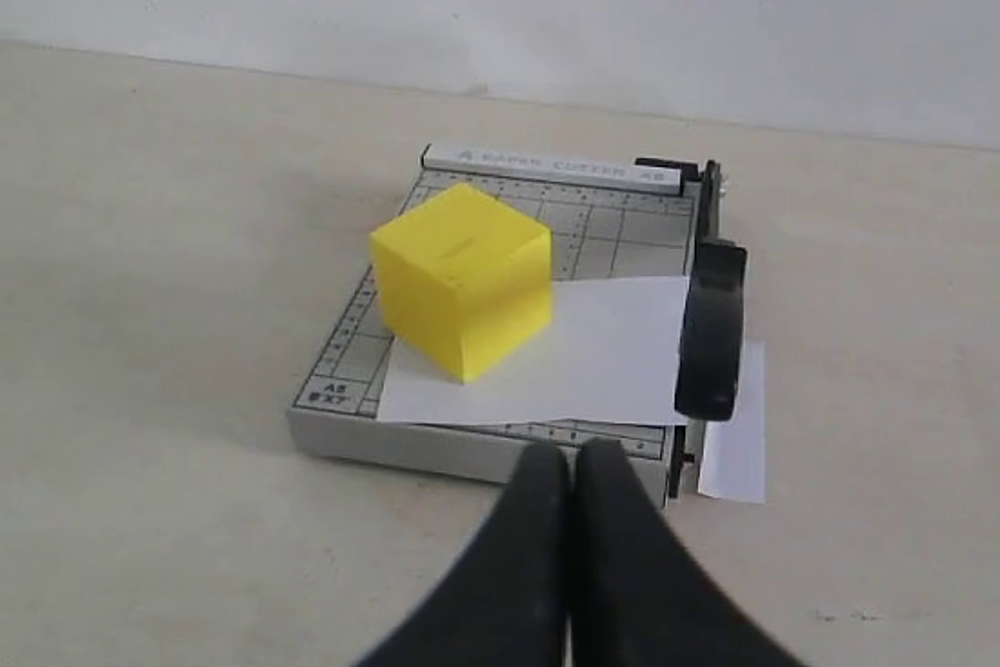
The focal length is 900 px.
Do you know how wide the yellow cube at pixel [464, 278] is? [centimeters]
9.3 cm.

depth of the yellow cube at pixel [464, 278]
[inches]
15.5 in.

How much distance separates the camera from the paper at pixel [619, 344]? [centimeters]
44.5 cm.

